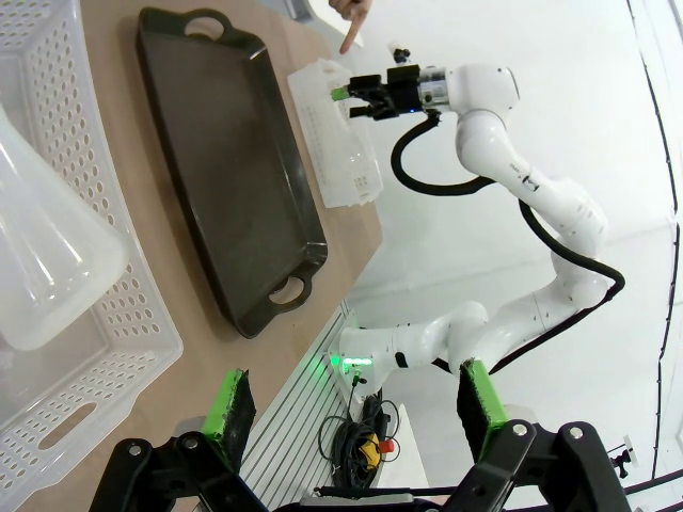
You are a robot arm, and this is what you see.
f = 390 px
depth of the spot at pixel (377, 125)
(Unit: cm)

160.8 cm

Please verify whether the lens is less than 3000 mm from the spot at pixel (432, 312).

yes

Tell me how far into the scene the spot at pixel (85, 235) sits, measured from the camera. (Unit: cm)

18.7 cm

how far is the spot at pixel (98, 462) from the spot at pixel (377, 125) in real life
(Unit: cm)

160.4 cm

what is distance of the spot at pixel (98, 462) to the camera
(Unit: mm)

234 mm

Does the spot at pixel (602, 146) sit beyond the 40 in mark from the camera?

yes

